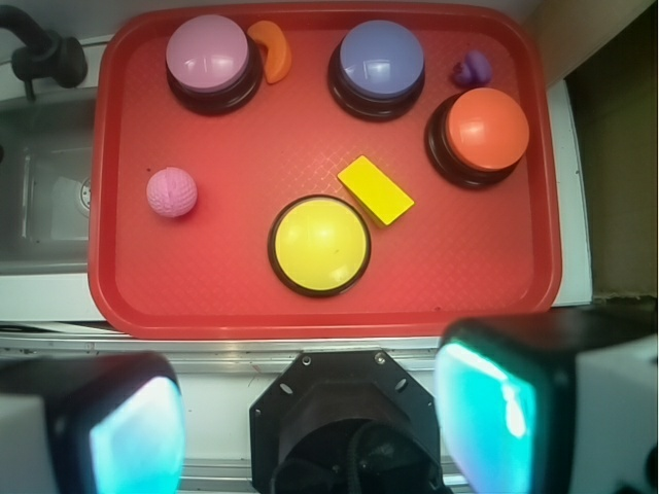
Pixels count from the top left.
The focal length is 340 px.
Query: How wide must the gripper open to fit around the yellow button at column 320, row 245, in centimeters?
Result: 8.6 cm
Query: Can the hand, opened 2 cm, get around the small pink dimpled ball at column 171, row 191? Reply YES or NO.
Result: NO
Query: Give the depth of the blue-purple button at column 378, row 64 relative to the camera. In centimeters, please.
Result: 29.2 cm
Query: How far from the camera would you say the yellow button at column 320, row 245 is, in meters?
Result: 0.281 m
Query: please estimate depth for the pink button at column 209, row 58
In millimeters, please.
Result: 289 mm
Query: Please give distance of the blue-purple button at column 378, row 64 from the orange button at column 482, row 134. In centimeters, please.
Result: 11.0 cm
